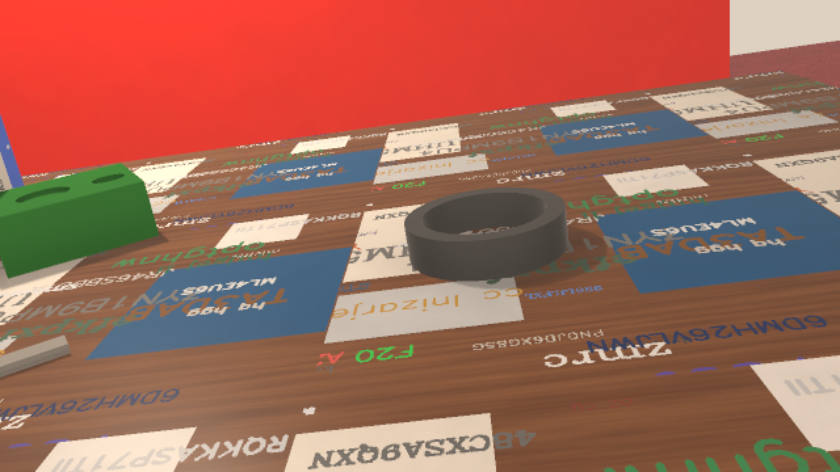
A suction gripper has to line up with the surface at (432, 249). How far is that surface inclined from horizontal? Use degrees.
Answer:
90
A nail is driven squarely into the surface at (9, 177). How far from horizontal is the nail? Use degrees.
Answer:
0
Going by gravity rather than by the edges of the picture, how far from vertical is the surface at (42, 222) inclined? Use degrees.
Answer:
0
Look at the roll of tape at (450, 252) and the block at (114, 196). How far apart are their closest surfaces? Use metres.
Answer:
0.231
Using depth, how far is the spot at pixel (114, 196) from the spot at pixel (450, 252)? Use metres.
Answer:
0.294
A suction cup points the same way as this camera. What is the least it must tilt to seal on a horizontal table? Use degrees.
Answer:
71
